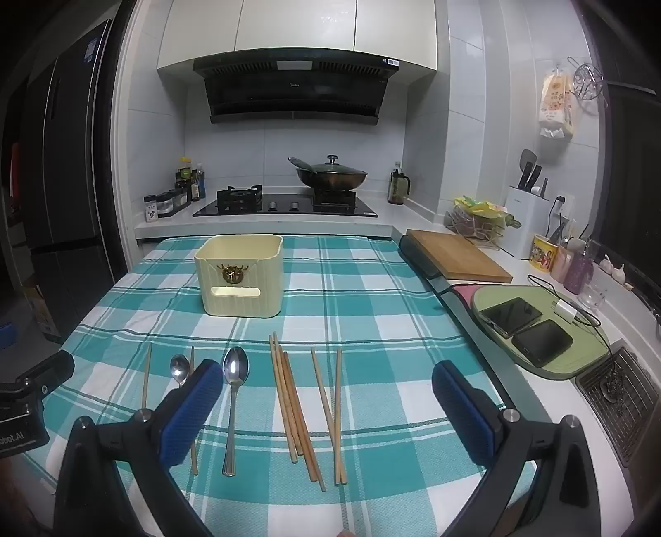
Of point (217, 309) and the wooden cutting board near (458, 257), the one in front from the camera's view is point (217, 309).
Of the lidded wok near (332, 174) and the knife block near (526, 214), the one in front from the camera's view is the knife block.
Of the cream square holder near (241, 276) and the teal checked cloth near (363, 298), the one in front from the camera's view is the cream square holder.
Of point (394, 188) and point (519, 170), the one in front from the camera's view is point (519, 170).
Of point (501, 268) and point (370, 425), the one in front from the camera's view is point (370, 425).
